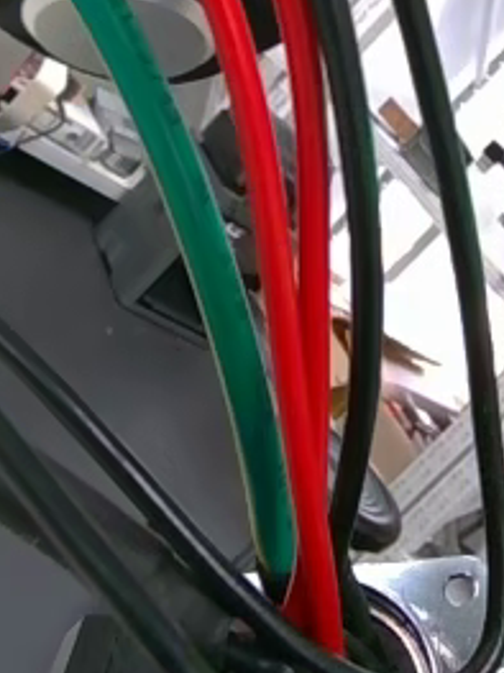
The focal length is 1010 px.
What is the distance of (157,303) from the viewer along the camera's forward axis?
9.089ft

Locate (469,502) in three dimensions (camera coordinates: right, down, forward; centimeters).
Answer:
(52.9, 39.8, 247.1)

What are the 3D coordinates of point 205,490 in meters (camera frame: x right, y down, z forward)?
(-0.096, 0.335, 2.350)

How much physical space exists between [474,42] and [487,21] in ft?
0.284

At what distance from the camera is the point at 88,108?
2.727m

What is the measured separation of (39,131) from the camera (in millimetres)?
2677

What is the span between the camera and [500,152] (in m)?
3.306

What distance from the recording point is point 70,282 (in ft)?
8.444

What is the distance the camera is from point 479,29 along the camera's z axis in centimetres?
315.6

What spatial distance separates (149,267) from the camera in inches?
107.22

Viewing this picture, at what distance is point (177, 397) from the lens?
2579 mm

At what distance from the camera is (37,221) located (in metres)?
2.681

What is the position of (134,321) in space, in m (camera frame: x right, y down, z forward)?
(-0.302, -0.048, 2.705)
